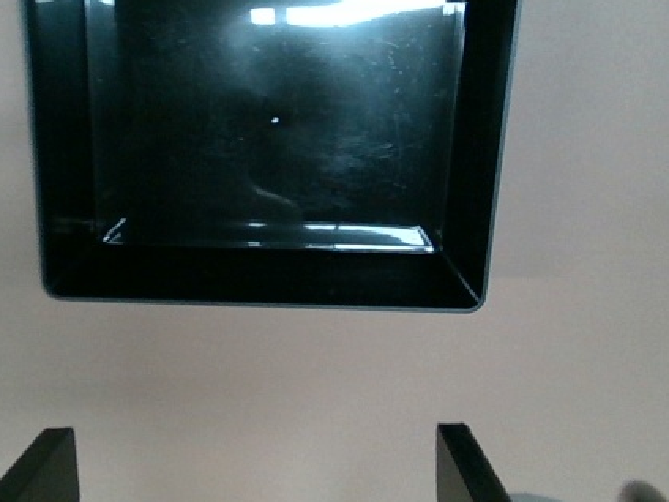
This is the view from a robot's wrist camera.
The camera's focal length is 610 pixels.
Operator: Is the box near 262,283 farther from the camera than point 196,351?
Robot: No.
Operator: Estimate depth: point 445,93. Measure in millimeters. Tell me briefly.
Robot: The distance between the lens and point 445,93 is 499mm.
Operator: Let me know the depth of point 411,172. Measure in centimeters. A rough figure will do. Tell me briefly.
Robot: The estimated depth of point 411,172 from the camera is 52cm.
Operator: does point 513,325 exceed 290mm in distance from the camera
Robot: Yes.
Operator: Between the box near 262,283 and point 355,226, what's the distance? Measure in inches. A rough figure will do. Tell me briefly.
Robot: The distance separating the box near 262,283 and point 355,226 is roughly 4in.
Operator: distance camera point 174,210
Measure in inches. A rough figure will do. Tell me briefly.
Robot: From the lens, point 174,210 is about 21in away.
